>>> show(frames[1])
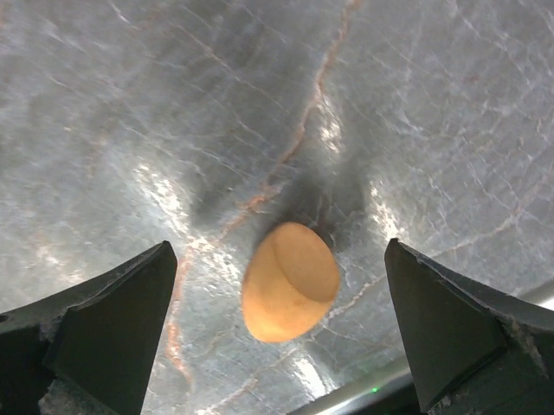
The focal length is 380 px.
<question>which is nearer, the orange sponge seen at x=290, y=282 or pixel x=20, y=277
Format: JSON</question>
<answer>{"estimate": "orange sponge seen at x=290, y=282"}</answer>
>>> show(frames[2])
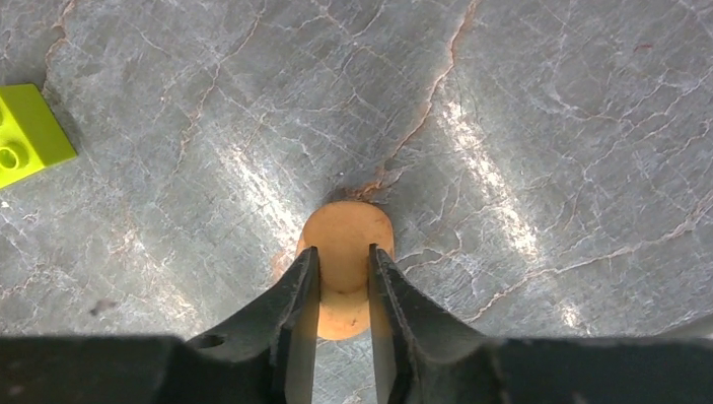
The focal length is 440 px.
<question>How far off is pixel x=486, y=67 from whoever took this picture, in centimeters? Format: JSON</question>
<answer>{"estimate_cm": 15.5}</answer>
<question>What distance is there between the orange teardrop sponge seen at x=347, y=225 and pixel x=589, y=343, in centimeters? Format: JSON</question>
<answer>{"estimate_cm": 12.2}</answer>
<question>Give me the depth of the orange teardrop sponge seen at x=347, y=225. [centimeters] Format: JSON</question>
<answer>{"estimate_cm": 15.4}</answer>
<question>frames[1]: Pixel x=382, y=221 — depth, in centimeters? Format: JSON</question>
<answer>{"estimate_cm": 17.6}</answer>
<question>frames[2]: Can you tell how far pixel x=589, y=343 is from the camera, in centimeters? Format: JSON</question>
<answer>{"estimate_cm": 3.4}</answer>
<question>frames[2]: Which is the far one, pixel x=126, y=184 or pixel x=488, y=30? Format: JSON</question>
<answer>{"estimate": "pixel x=126, y=184"}</answer>
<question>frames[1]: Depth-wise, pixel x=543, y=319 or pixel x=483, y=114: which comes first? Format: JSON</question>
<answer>{"estimate": "pixel x=543, y=319"}</answer>
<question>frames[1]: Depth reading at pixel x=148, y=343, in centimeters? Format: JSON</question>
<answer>{"estimate_cm": 12.0}</answer>
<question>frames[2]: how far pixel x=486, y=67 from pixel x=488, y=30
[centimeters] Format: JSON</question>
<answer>{"estimate_cm": 1.2}</answer>
